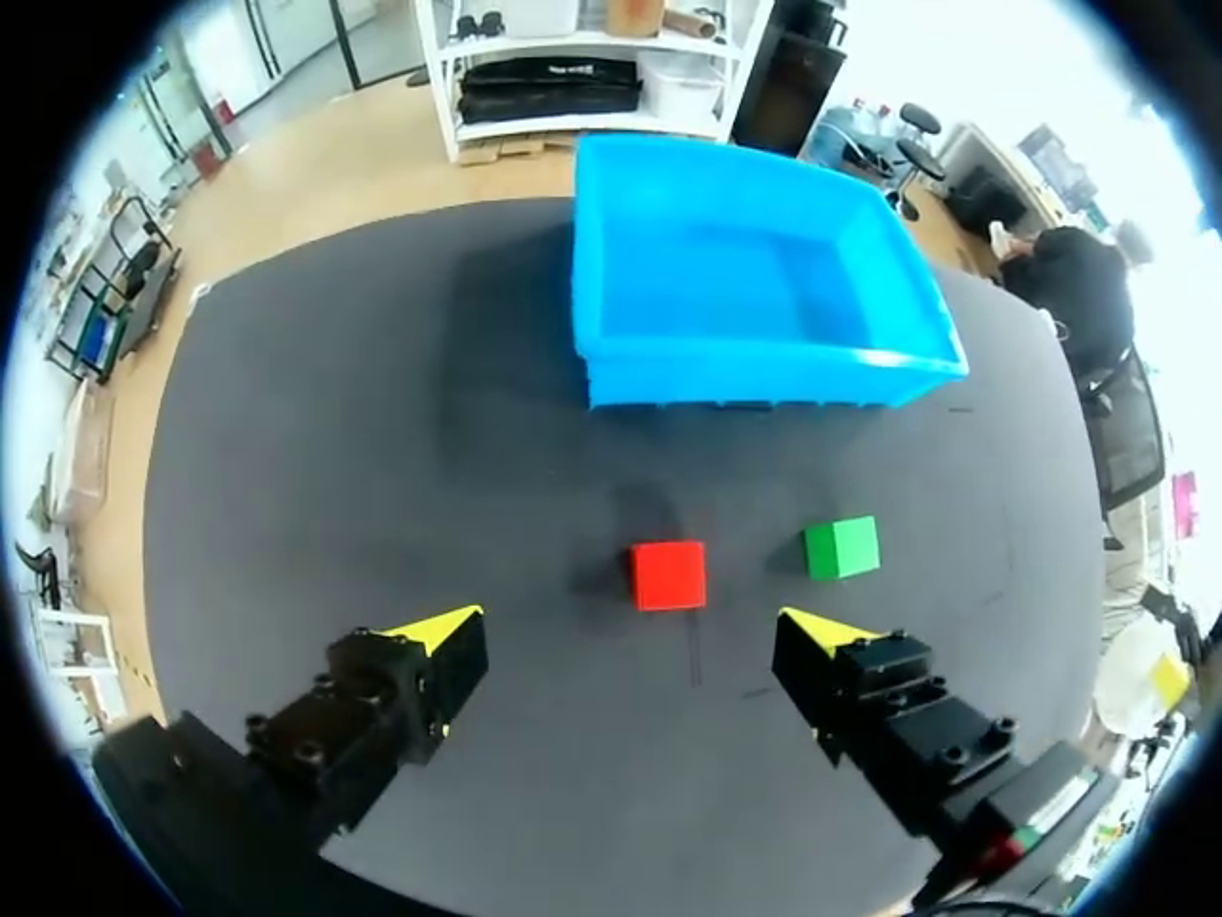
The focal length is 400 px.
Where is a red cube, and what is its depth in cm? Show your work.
Position in the image: (669, 572)
Opposite edges: (668, 541), (668, 610)
Size in pixels = 610 − 541 = 69 px
Physical size ≈ 3.1 cm
Distance from the camera = focal length × physical size ÷ size in pixels = 400 × 3.1 ÷ 69 = 18.0 cm
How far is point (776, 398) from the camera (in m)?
0.22
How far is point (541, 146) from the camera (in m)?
1.19
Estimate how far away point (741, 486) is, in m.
0.21
